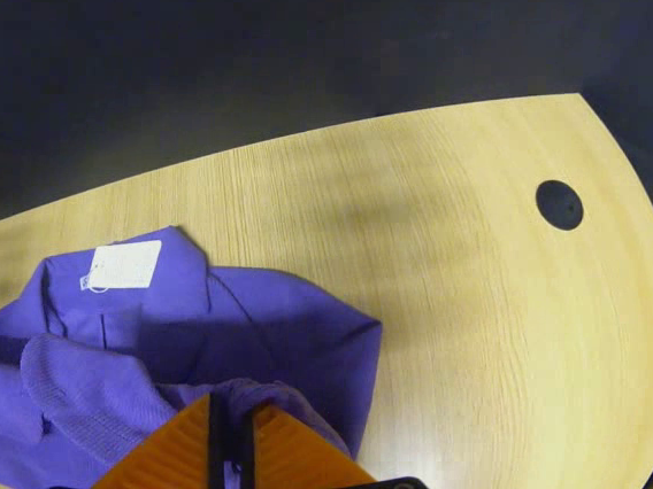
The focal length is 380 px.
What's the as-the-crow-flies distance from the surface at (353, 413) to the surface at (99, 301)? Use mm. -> 257 mm
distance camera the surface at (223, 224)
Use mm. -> 335 mm
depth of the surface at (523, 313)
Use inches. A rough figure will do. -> 11 in
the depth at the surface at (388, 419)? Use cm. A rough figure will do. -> 25 cm
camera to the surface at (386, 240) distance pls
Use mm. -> 313 mm
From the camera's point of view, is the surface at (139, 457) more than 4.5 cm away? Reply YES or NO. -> YES
